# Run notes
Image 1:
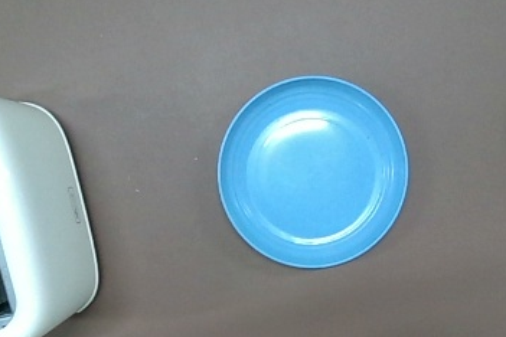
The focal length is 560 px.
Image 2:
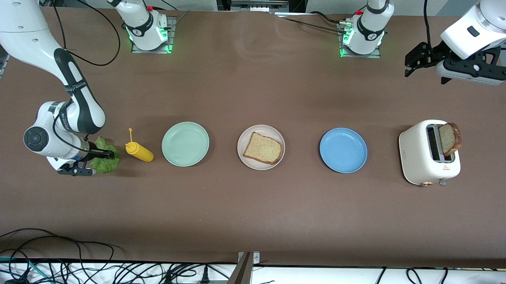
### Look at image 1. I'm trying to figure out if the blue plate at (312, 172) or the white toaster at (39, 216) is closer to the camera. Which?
the white toaster

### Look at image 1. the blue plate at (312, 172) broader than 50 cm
no

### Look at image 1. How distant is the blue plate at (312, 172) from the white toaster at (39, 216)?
27.8 cm

